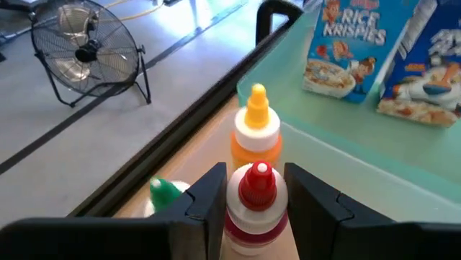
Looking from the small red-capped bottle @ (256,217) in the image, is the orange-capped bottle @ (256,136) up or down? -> Up
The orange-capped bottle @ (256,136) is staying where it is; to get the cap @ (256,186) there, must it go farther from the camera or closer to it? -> Farther
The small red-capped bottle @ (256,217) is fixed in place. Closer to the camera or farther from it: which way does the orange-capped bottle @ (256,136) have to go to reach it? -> Closer
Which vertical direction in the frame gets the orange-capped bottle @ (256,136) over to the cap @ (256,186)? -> Down
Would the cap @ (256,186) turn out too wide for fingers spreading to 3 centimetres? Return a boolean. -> False
